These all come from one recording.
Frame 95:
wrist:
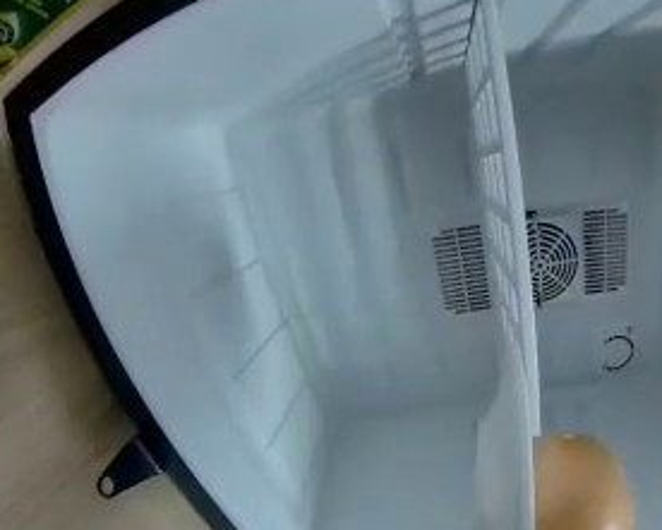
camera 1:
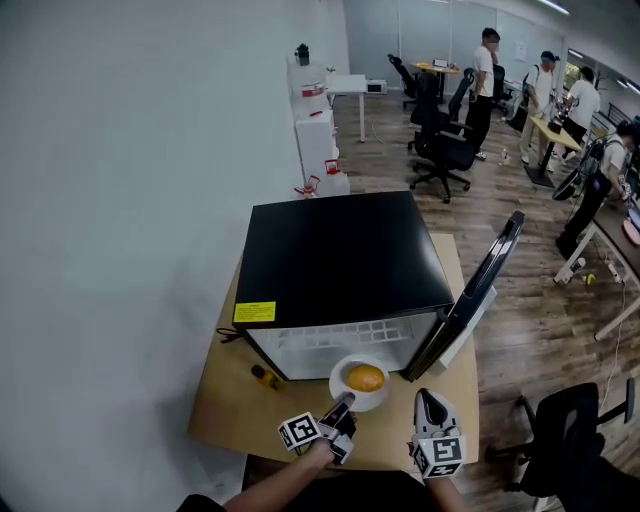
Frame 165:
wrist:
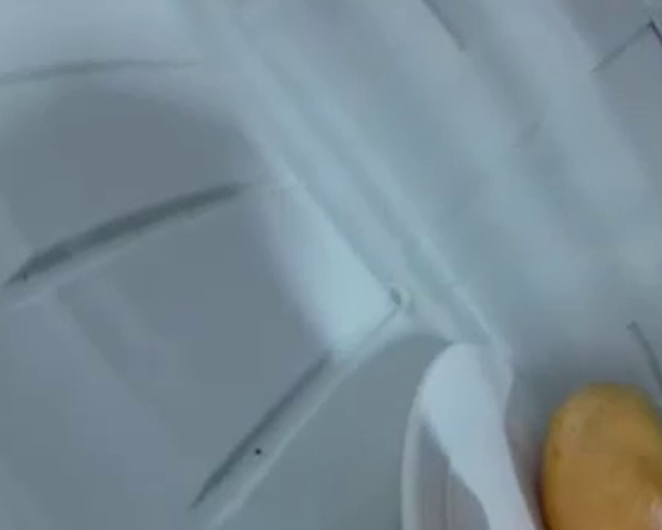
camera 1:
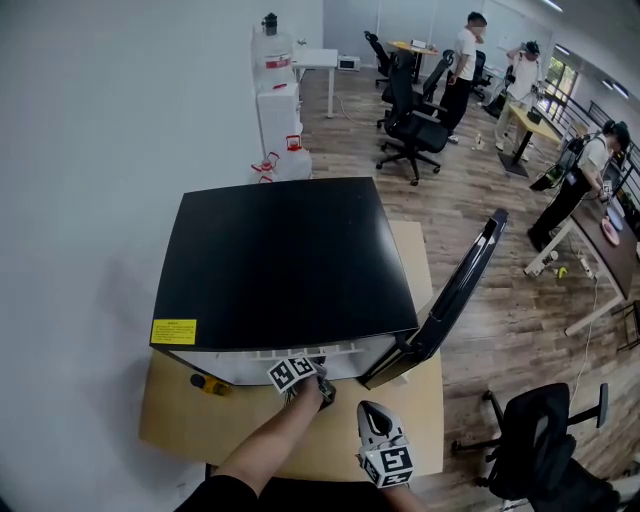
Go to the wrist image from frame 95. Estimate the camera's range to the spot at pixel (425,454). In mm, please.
326 mm
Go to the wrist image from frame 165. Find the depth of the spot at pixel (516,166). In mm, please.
148 mm
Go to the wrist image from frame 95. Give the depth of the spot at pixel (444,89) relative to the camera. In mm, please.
307 mm
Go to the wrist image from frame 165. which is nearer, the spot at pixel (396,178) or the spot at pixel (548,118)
The spot at pixel (548,118)
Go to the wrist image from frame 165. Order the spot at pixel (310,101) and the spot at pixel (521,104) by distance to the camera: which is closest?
The spot at pixel (521,104)
